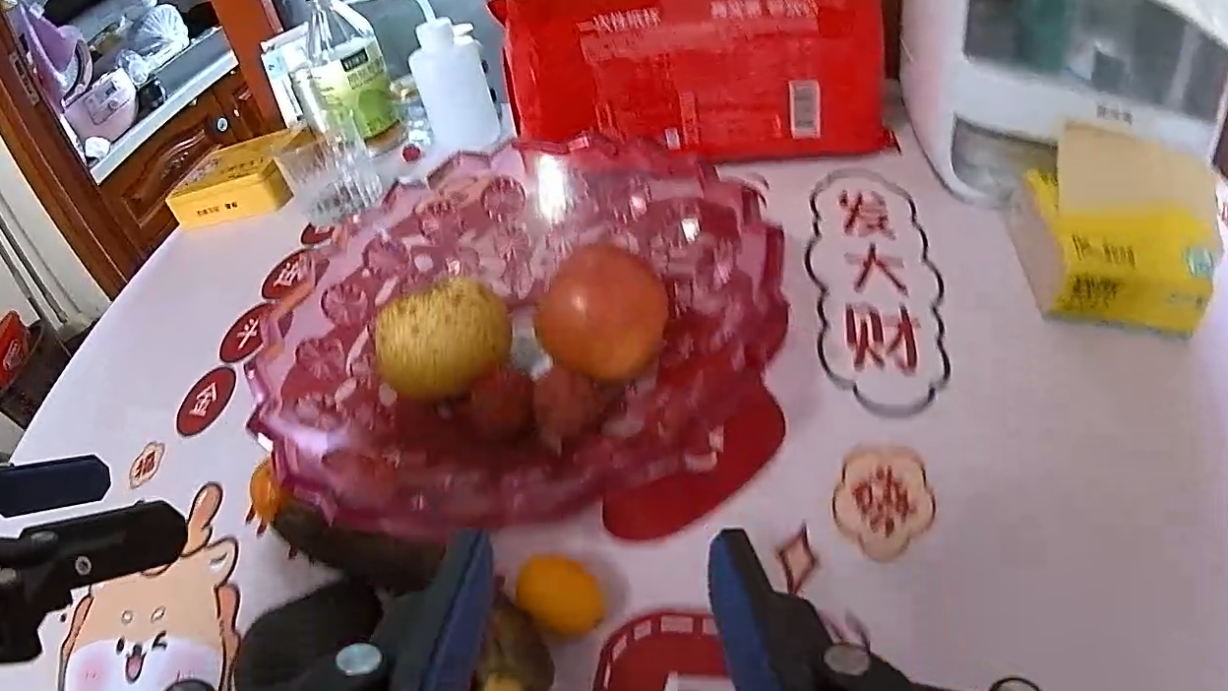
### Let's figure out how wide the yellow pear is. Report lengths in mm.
73

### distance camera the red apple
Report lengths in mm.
277

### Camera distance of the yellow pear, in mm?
283

